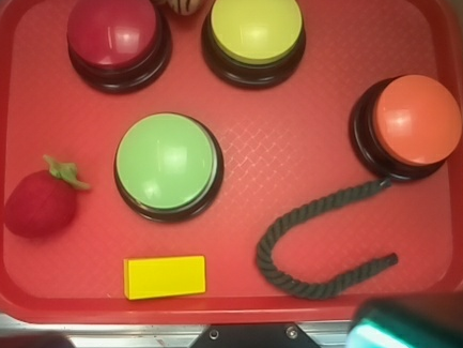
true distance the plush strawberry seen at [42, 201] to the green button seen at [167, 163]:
9.4 cm
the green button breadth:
8.0 cm
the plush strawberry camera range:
24.9 cm
